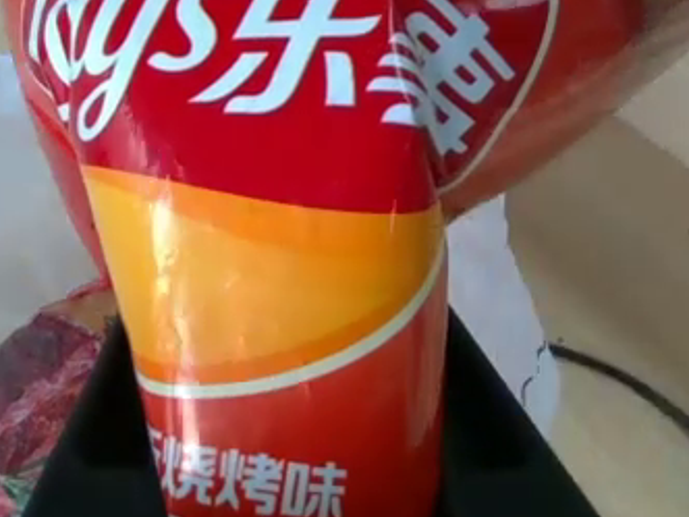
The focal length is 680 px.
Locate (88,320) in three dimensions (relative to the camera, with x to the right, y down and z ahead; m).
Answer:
(-0.041, 0.010, 0.103)

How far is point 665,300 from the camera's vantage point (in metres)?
0.427

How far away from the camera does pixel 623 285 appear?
42.5cm

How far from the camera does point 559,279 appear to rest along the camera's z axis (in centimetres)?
41.6

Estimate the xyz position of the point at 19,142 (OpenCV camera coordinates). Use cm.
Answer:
(-12.0, -4.4, 23.7)

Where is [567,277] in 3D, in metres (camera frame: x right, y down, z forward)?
(0.127, 0.012, 0.419)

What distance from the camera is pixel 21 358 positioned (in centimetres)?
9.9

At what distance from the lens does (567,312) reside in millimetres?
403

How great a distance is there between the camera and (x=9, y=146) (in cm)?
23.5

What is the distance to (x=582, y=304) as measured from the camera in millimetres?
409

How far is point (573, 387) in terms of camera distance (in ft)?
1.224

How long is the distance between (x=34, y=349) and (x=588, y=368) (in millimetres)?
337

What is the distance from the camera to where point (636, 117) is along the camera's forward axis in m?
0.464
